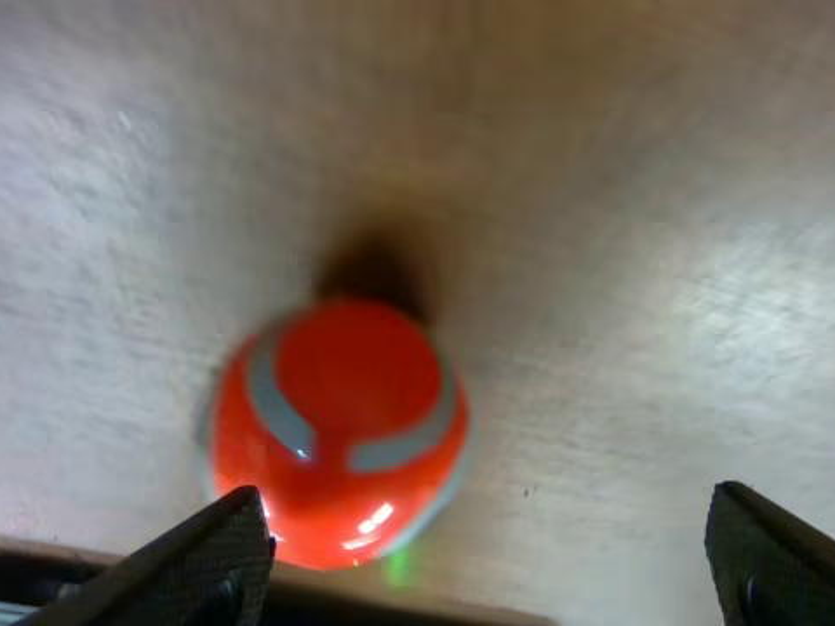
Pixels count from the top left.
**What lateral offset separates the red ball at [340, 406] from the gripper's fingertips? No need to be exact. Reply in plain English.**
The arm's lateral step to align the jaws with the red ball at [340, 406] is 3cm left.

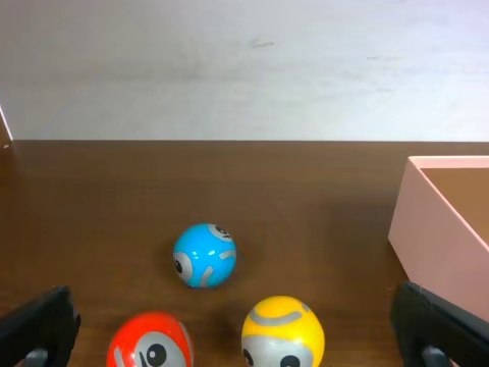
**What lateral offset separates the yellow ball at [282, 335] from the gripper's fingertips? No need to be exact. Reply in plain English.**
The arm's lateral step to align the jaws with the yellow ball at [282, 335] is 3cm right.

